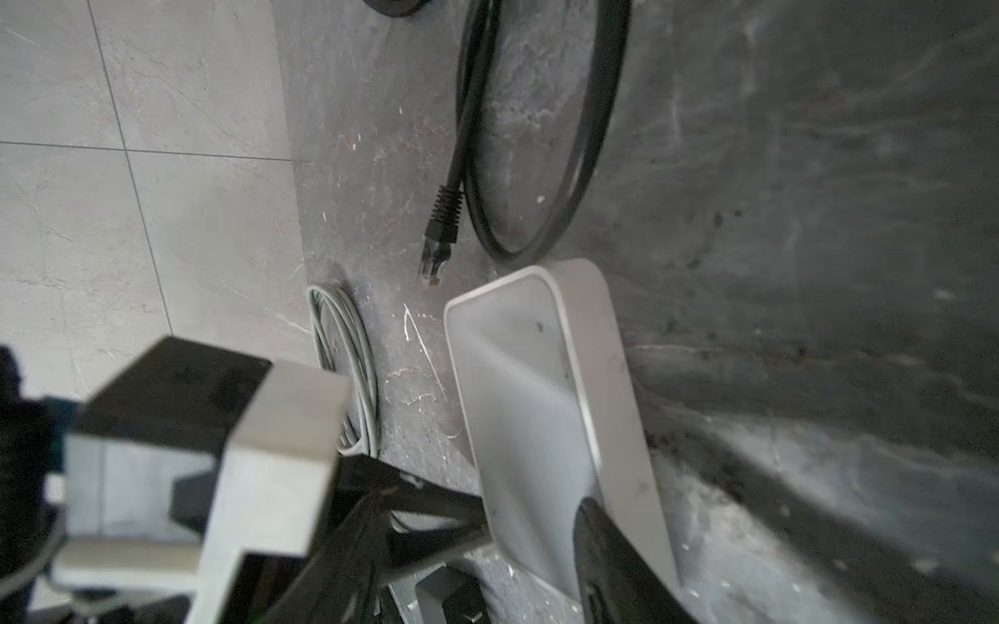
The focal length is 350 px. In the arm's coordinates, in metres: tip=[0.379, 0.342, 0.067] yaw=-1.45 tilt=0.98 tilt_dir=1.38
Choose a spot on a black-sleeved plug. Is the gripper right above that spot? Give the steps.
Black-sleeved plug: pixel (442, 226)
Spot straight below the gripper: (549, 471)
Error right in the image ≈ -0.070 m
Error up in the image ≈ 0.072 m
Image right, in the arm's axes = (cos(yaw), sin(yaw)) = (cos(-1.45), sin(-1.45)) = (0.121, -0.993)
Image up, in the arm's axes = (-sin(yaw), cos(yaw)) = (0.993, 0.121)
Move = error right × image right + error up × image up = -0.070 × (0.121, -0.993) + 0.072 × (0.993, 0.121) = (0.063, 0.078) m
New position = tip + move = (0.379, 0.342) + (0.063, 0.078) = (0.442, 0.420) m
Length of the move = √(0.063² + 0.078²) = 0.100 m
Lined up (within 0.02 m)? 0.100 ≥ 0.02, so no
